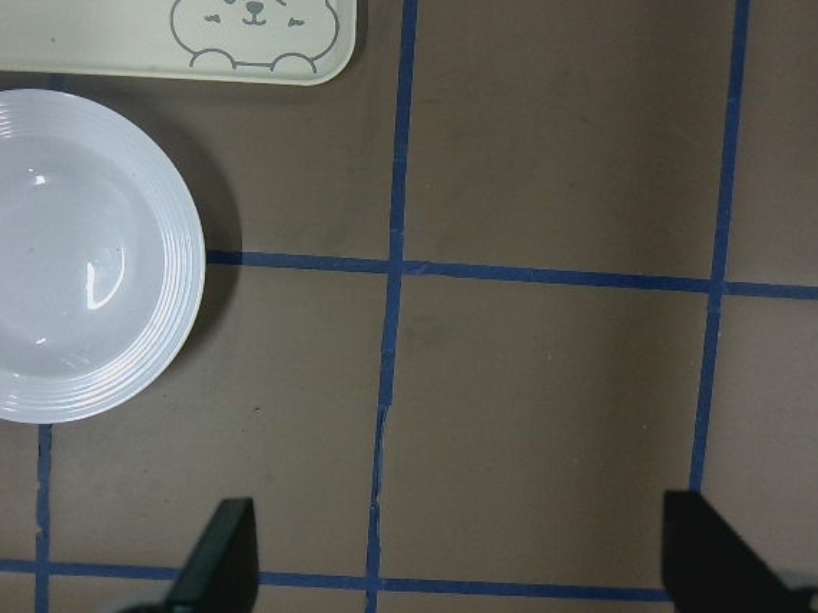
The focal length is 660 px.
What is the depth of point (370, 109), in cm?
47.3
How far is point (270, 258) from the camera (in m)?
0.479
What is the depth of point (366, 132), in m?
0.474
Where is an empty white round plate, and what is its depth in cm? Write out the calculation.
Location: (59, 275)
Opposite edges: (75, 96), (75, 420)
Apparent size = 420 - 96 = 324 px
Actual size: about 22.2 cm
Depth = focal length * actual size / apparent size = 660 * 22.2 / 324 = 45.2 cm
